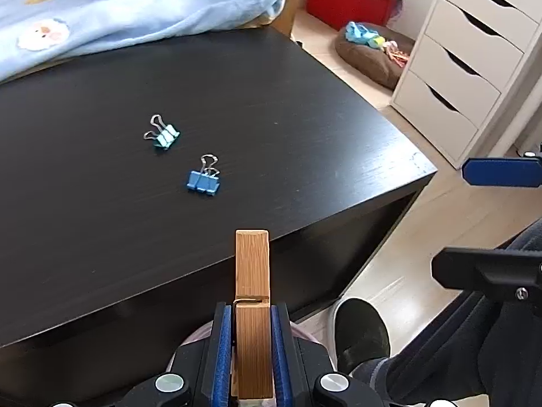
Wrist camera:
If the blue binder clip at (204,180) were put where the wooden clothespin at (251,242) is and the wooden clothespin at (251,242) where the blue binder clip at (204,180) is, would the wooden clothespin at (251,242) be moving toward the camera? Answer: No.
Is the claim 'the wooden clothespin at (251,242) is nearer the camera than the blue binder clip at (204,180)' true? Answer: Yes.
